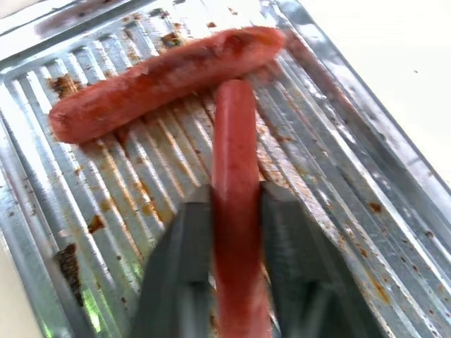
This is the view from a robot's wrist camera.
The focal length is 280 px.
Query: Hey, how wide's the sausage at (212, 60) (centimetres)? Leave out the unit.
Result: 1.7
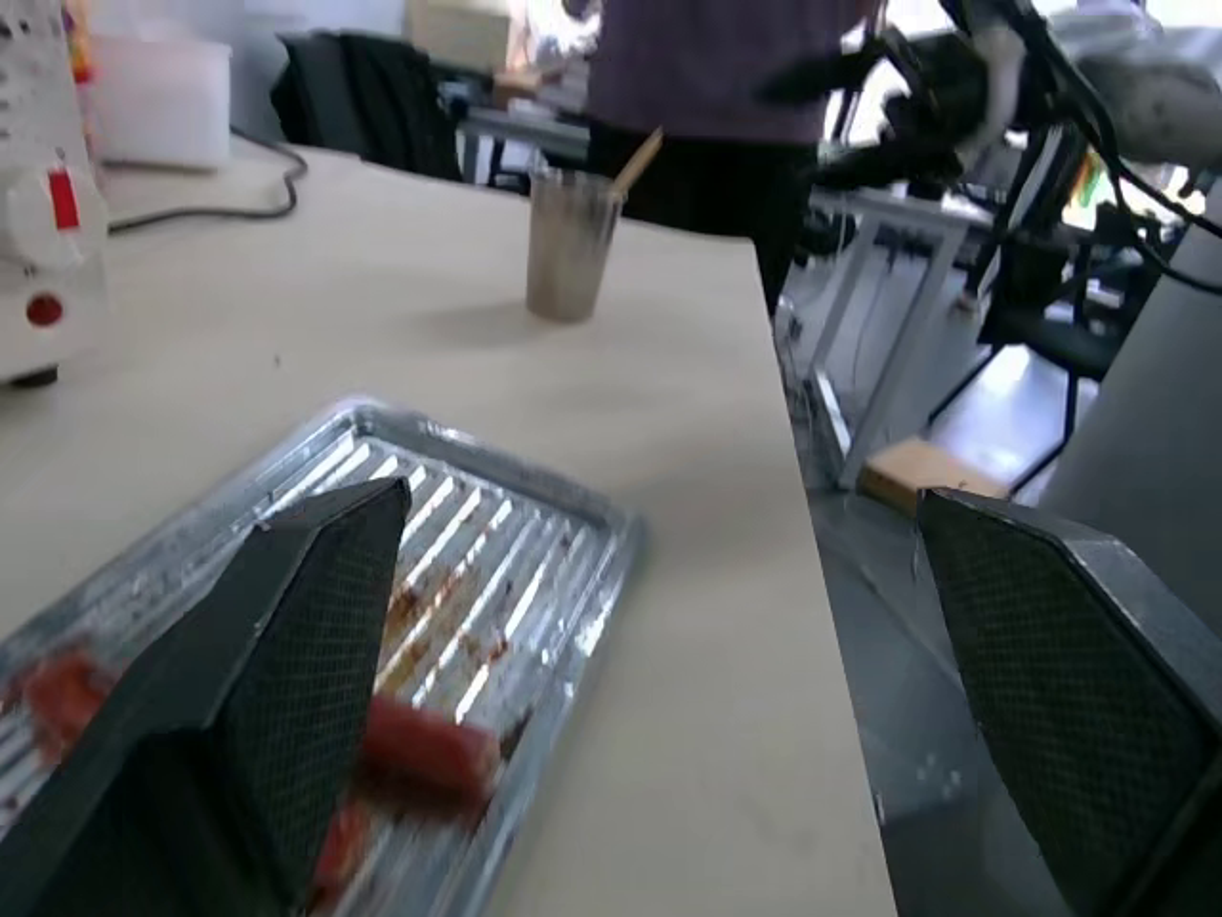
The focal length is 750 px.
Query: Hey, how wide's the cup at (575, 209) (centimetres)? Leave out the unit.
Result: 5.1
